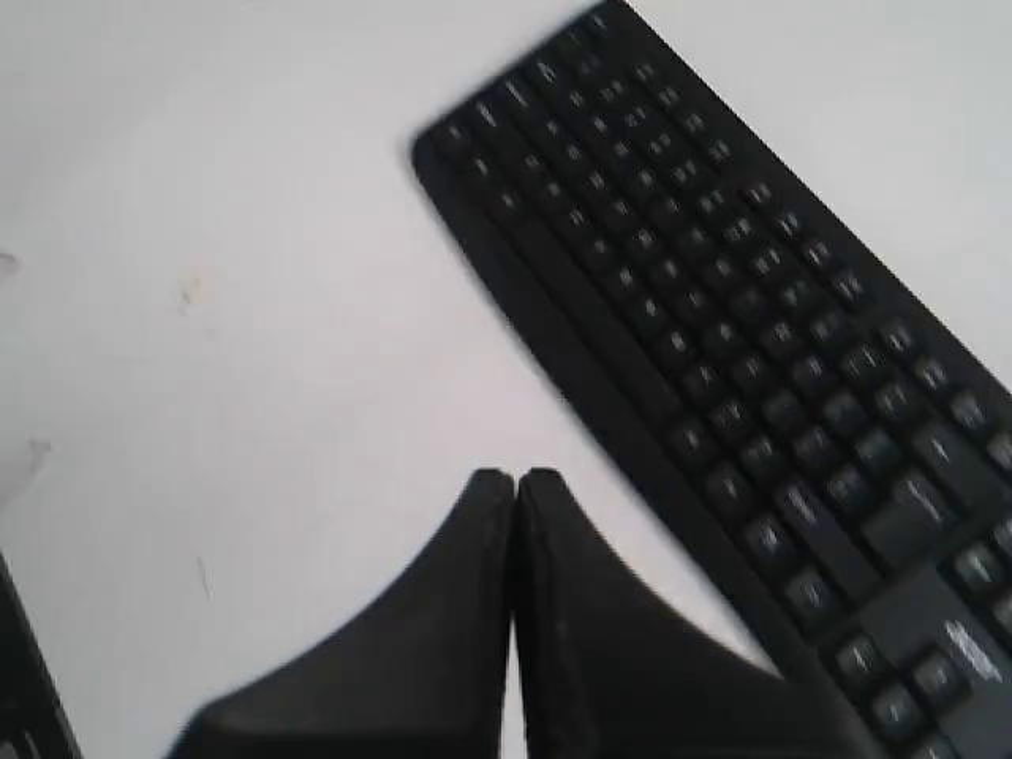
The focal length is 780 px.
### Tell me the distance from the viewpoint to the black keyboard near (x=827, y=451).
Depth: 315 millimeters.

